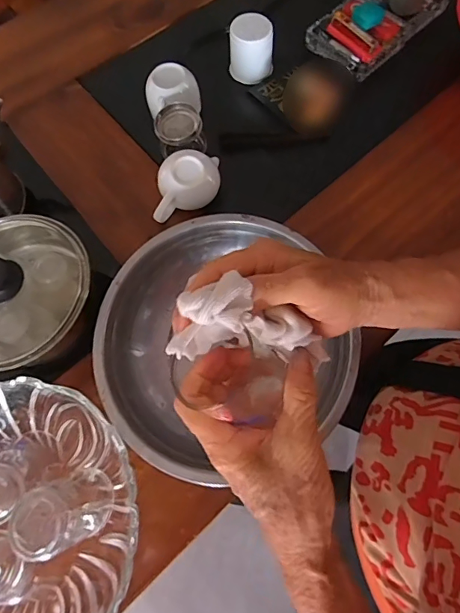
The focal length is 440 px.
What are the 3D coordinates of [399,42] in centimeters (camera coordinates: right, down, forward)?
(26.6, -41.6, 61.5)

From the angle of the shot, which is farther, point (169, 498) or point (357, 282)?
point (169, 498)

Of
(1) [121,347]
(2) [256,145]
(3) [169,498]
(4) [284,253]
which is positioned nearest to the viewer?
(4) [284,253]

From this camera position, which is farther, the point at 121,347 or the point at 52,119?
the point at 52,119

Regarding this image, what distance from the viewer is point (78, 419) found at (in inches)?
17.83

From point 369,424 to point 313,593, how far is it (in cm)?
20.2

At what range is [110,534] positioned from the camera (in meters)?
0.44

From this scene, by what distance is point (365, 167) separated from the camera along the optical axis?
576mm

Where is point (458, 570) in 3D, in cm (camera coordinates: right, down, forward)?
(14.4, 15.8, 30.9)

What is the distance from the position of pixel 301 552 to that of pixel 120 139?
539 mm

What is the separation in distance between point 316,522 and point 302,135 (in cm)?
50.0

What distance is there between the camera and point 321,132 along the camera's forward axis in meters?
0.60

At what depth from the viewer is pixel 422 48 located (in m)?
0.61

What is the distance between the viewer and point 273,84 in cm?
61.9

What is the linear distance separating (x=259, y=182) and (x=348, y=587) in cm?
44.5

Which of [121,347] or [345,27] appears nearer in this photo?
[121,347]

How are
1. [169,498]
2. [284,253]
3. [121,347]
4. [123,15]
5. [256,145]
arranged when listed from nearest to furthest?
[284,253], [121,347], [169,498], [256,145], [123,15]

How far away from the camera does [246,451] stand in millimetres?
276

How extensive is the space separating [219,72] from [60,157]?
27.6 cm

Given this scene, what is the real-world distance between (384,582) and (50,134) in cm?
65.0

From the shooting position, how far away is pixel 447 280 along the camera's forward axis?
0.32 m

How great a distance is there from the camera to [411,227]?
0.55 m

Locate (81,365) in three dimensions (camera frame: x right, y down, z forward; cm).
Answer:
(-16.8, 5.8, 53.4)
